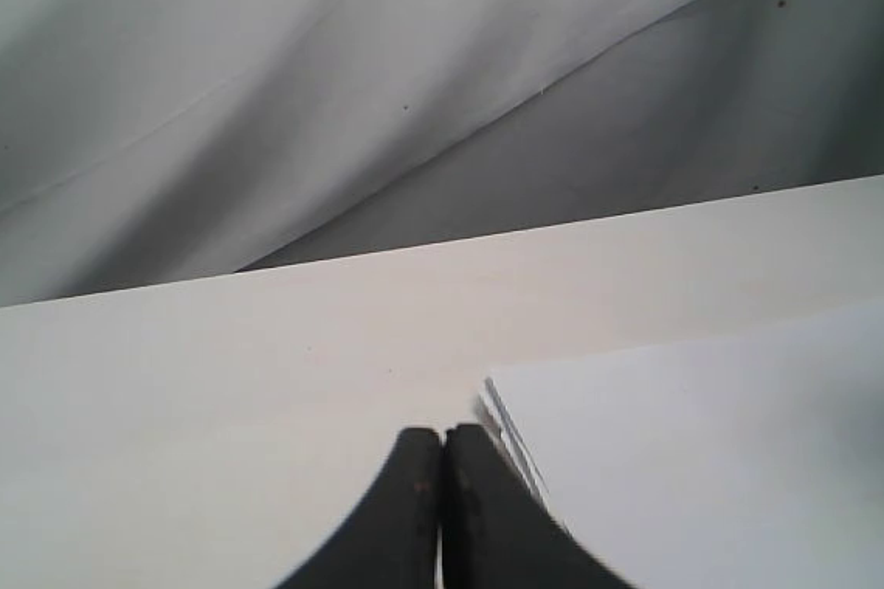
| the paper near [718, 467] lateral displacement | 151 mm to the right. |
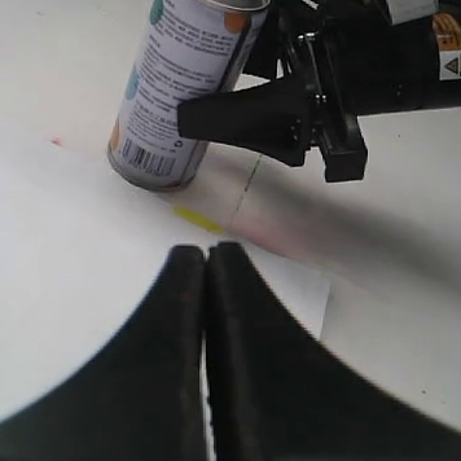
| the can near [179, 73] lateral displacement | 13 mm to the left. |
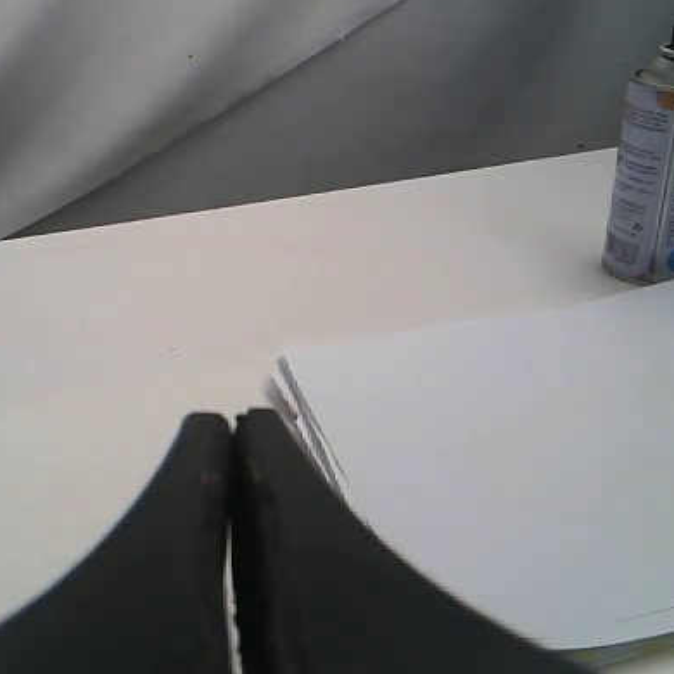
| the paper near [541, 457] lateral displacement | 151 mm to the right. |
